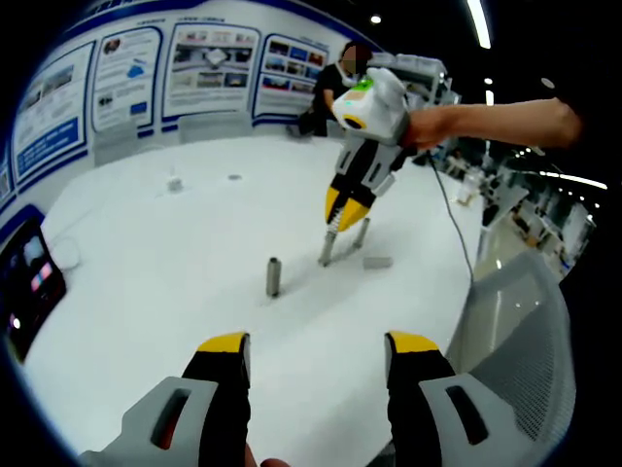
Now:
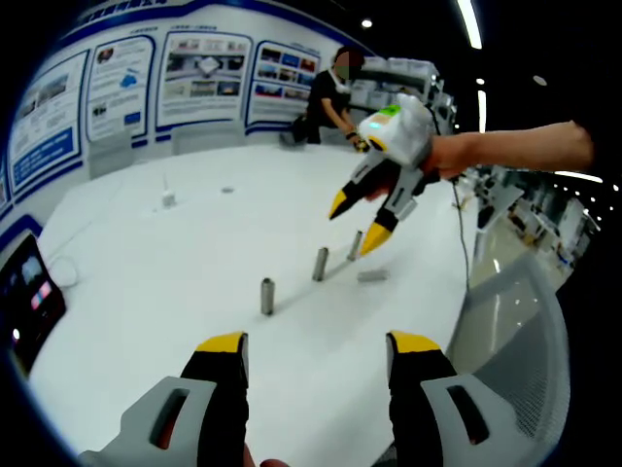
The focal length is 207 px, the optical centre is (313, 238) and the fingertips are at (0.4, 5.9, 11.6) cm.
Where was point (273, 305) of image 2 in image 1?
[279, 287]
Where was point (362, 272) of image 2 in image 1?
[367, 258]
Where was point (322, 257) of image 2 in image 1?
[328, 242]
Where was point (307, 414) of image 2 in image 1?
[309, 404]
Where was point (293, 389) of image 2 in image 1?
[297, 376]
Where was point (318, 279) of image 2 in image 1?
[324, 264]
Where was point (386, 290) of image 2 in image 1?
[390, 277]
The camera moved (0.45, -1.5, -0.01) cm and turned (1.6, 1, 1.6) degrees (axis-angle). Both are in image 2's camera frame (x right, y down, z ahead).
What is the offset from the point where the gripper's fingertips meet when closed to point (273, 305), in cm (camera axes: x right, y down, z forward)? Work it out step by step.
Same point in image 1: (279, 287)
Lens distortion: too large to triangulate
Depth ≈ 24.1 cm
Right of the camera ≈ -5.0 cm
Down from the camera ≈ 8.3 cm
From the fingertips = (right, down, depth) − fingertips = (-5.0, 8.3, 24.1) − (0.4, 5.9, 11.6) = (-5.4, 2.4, 12.5) cm
Is that point where the fingertips would close? no
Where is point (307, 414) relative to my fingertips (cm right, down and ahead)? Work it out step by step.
Same point in image 1: (309, 404)
Lens distortion: too large to triangulate
Depth ≈ 14.7 cm
Right of the camera ≈ -0.6 cm
Down from the camera ≈ 17.3 cm
From the fingertips = (right, down, depth) − fingertips = (-0.6, 17.3, 14.7) − (0.4, 5.9, 11.6) = (-1.0, 11.4, 3.1) cm
Is that point where the fingertips would close? no
